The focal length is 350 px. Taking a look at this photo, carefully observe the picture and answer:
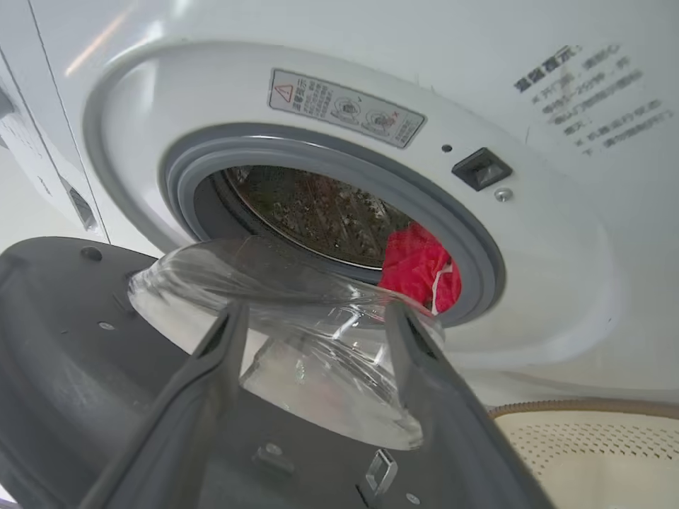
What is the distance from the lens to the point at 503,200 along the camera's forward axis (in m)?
0.20

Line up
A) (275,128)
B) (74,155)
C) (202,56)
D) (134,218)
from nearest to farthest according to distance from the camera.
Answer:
(202,56) < (275,128) < (74,155) < (134,218)

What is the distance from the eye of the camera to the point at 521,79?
0.12 meters

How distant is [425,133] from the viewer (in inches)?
7.02

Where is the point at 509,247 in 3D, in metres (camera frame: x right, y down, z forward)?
(0.110, -0.004, 0.237)

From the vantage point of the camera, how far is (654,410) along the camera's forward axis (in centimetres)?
32.9

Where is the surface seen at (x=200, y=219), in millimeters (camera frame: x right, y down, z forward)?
(-151, -38, 362)

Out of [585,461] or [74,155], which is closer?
[74,155]

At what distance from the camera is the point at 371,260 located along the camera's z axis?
511 millimetres

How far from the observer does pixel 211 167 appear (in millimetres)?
250

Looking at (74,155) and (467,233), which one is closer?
(467,233)

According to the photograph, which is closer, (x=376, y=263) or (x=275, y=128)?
(x=275, y=128)

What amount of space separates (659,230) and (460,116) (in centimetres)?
10.2

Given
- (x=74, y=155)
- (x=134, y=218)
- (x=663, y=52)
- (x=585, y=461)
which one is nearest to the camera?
(x=663, y=52)

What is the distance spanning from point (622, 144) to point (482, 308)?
0.693 feet

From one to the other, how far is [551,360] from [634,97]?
10.93 inches

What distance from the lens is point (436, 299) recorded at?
36.2cm

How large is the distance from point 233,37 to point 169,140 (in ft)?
0.43

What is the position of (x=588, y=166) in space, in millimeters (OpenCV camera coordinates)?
(99, -35, 146)

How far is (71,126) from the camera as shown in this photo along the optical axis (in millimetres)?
243

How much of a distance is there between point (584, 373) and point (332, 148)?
0.31 m

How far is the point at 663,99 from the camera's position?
0.379ft

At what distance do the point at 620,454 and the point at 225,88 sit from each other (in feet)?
1.83
